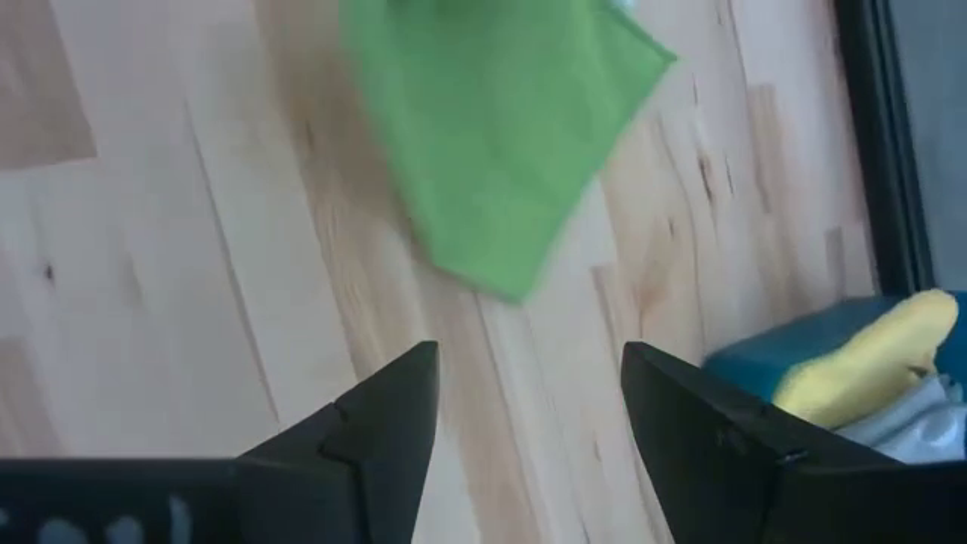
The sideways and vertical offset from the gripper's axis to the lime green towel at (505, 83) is 0.1 cm right and 5.9 cm up.
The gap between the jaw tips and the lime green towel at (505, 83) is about 22.5 cm.
